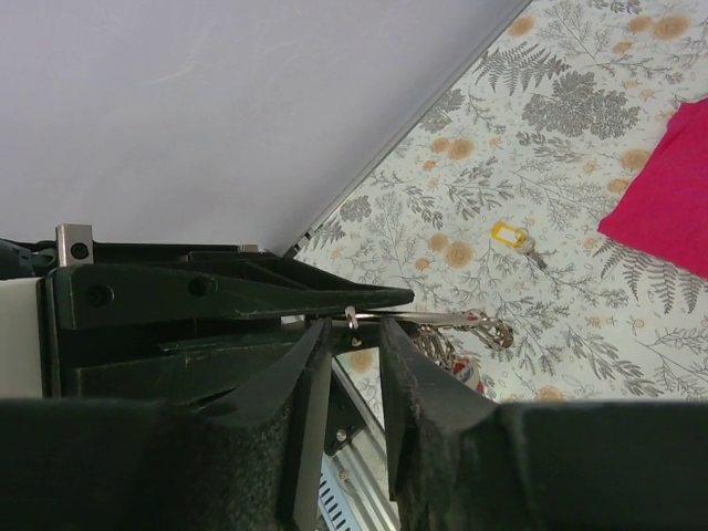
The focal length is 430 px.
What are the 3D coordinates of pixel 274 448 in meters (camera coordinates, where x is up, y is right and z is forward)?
(-0.019, -0.009, 0.047)

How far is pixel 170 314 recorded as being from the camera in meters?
0.147

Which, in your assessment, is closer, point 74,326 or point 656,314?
point 74,326

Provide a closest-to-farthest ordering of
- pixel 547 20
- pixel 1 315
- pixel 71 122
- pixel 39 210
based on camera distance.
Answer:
1. pixel 1 315
2. pixel 71 122
3. pixel 39 210
4. pixel 547 20

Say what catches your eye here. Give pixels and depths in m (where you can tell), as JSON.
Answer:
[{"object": "chain", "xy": [487, 332]}, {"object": "keyring", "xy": [426, 320]}, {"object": "yellow-headed key", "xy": [511, 236], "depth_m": 0.567}]

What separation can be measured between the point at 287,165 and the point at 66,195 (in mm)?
333

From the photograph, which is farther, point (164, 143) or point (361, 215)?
point (361, 215)

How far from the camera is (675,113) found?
1.692ft

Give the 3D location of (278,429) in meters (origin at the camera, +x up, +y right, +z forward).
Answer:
(-0.016, -0.008, 0.042)

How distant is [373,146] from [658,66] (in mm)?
448

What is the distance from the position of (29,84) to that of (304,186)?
41.7cm

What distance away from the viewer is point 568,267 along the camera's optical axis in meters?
0.515

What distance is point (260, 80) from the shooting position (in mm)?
643

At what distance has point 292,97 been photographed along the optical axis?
0.683 metres

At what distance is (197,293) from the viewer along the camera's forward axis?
15.5cm

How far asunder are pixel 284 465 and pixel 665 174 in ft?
1.866

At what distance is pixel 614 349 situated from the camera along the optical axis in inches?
17.94

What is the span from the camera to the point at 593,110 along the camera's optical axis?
22.64 inches
